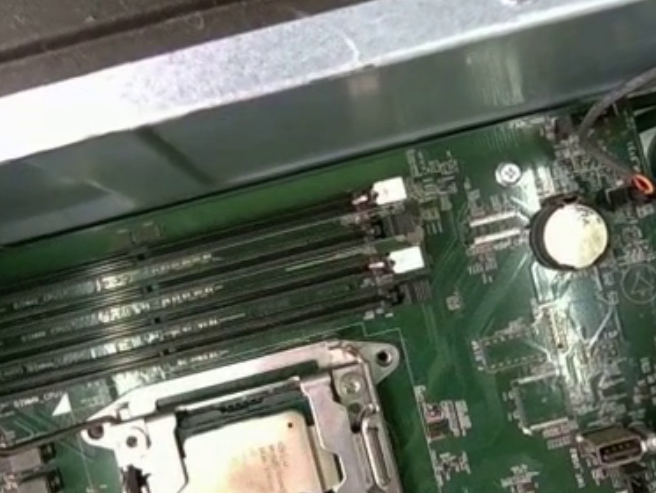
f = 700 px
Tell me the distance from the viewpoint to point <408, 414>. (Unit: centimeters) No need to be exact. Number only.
22
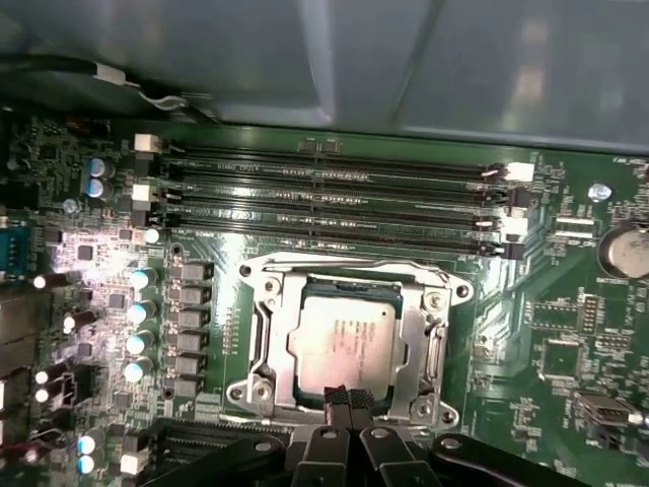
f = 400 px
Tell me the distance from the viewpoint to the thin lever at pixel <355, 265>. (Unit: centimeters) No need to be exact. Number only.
17
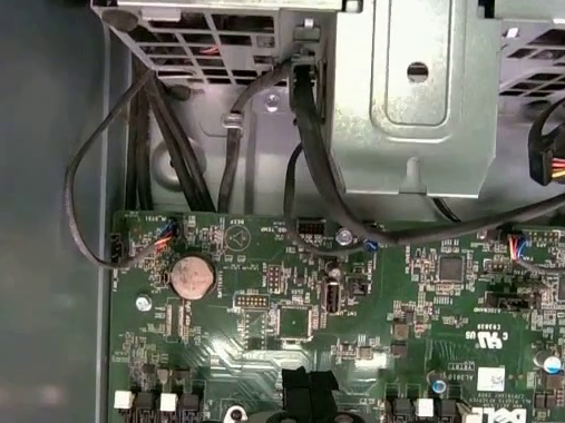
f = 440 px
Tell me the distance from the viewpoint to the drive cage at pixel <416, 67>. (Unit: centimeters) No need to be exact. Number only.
13
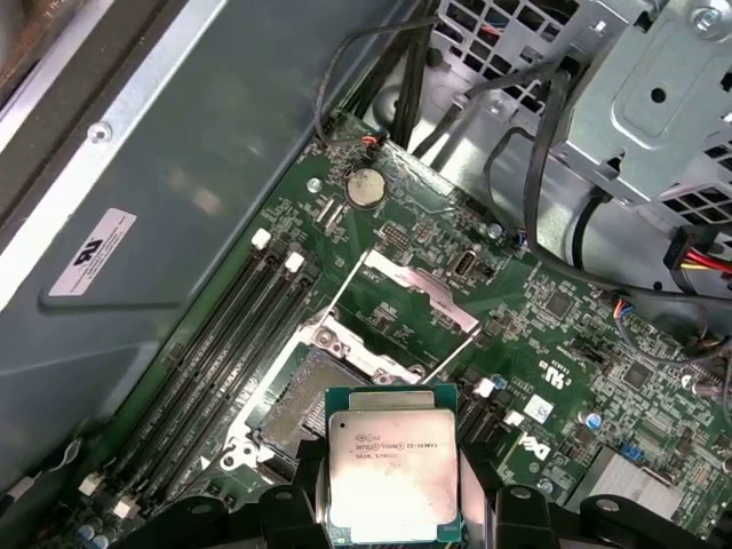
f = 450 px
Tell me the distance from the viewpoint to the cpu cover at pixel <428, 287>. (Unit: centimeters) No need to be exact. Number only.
24
